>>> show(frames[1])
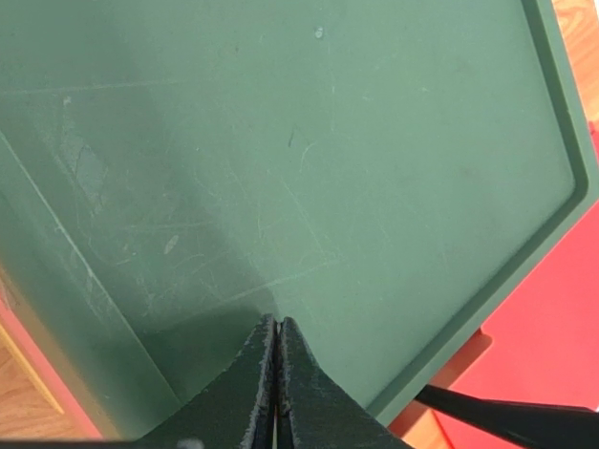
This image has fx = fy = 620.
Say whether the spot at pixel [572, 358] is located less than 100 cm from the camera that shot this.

Yep.

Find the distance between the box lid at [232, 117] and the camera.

The depth is 16.0 cm.

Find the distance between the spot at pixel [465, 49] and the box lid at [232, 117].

It's about 8.7 cm.

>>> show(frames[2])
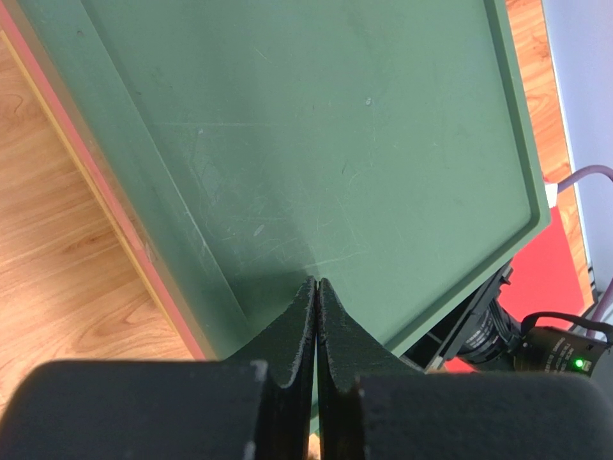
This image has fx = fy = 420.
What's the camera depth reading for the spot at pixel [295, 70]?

Looks like 14.8 cm.

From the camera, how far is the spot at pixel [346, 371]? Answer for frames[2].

The spot at pixel [346, 371] sits about 7.1 cm away.

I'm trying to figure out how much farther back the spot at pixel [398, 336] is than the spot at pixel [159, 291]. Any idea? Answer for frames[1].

by 3.8 cm

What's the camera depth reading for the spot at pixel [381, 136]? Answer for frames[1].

Its depth is about 18.5 cm.

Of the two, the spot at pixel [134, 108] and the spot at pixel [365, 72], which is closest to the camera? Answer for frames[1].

The spot at pixel [134, 108] is closer to the camera.

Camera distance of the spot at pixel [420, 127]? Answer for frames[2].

17.8 cm from the camera.

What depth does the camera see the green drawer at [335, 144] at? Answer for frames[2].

About 15.9 cm.

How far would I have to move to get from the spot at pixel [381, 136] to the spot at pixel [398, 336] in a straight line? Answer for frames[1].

Best guess: 6.0 cm.

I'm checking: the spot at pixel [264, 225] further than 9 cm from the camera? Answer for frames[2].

Yep.

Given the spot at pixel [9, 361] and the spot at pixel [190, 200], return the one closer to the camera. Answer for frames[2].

It's the spot at pixel [190, 200].

